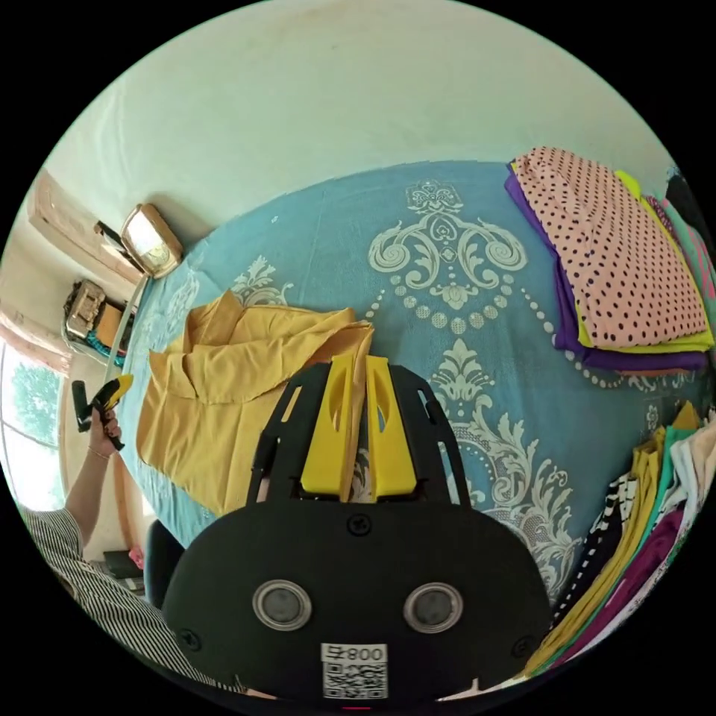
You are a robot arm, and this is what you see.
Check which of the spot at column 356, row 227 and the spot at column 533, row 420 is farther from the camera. The spot at column 356, row 227.
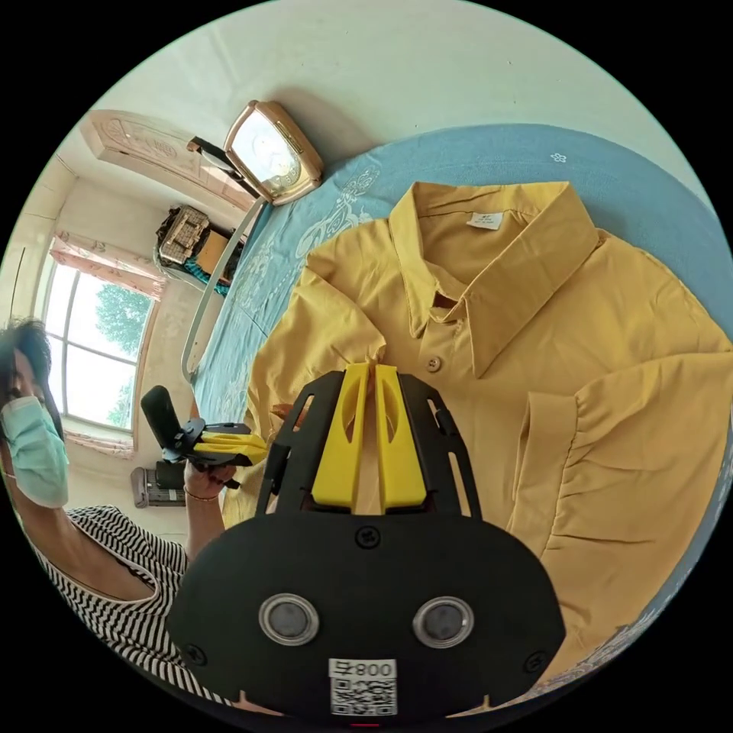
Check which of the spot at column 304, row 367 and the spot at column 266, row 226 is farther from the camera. The spot at column 266, row 226.
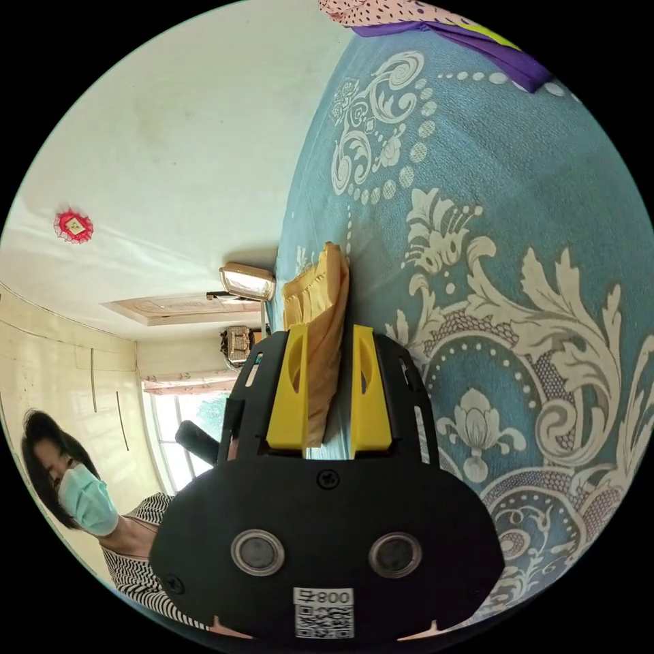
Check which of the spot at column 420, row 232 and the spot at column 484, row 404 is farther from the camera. The spot at column 420, row 232.
